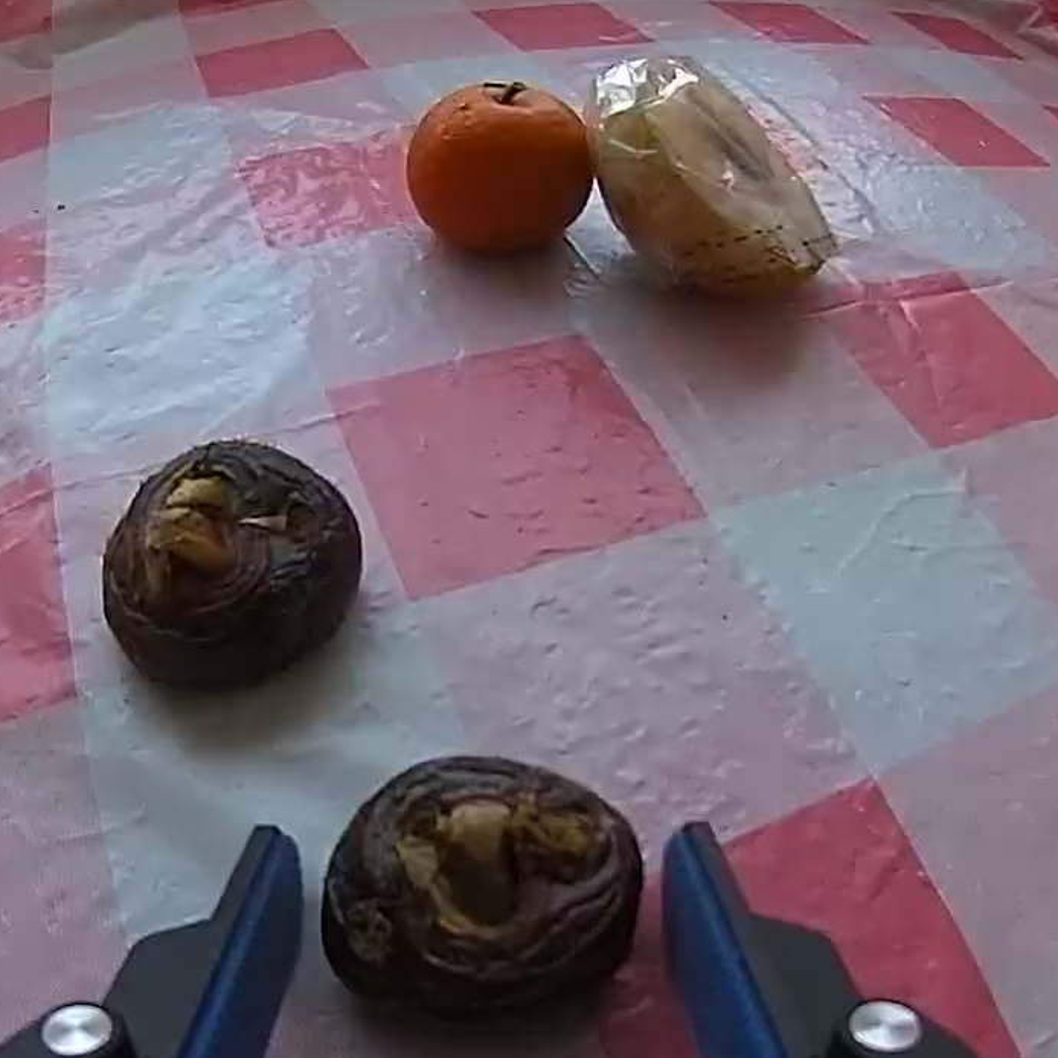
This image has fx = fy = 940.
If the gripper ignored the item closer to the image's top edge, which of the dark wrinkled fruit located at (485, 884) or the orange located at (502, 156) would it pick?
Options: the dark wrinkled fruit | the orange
the dark wrinkled fruit

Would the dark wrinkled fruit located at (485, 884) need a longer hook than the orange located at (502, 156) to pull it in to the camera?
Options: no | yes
no

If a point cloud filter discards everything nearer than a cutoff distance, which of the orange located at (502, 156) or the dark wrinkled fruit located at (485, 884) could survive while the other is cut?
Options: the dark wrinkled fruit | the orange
the orange

